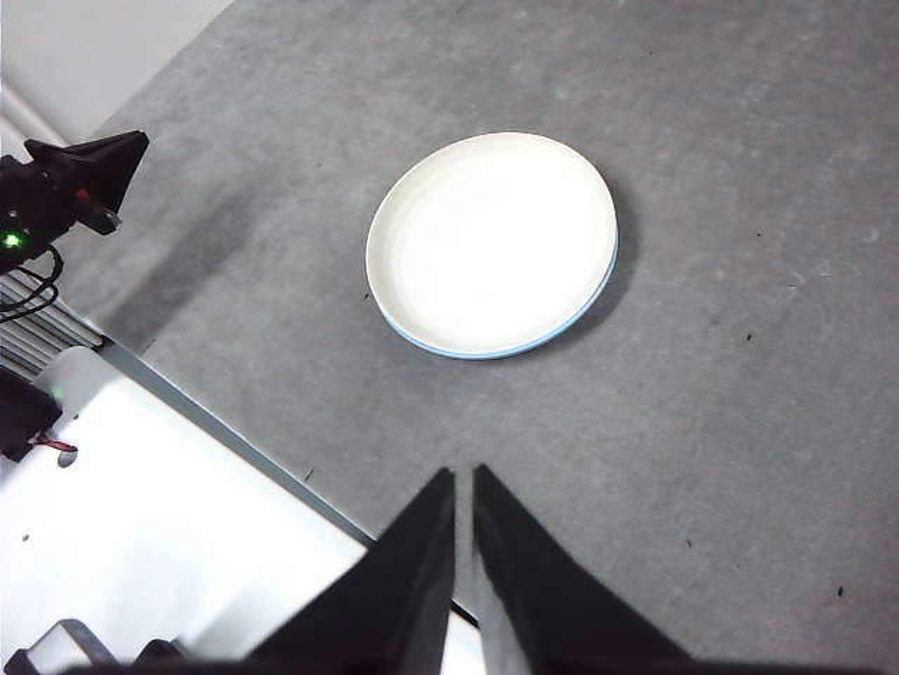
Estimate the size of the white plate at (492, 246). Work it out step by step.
True size: about 20.0 cm
Edges: (370, 286), (612, 205)
Size in the image = sqrt((612 - 370)^2 + (286 - 205)^2) = 255 px
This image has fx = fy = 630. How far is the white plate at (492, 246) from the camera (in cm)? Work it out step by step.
Depth = focal length * true size / size in the image = 630 * 20.0 / 255 = 49.4 cm
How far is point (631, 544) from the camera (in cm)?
39.2
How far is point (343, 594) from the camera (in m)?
0.08
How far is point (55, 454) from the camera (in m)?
0.54
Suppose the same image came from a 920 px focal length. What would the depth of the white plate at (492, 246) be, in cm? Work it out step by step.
Depth = focal length * true size / size in the image = 920 * 20.0 / 255 = 72.2 cm
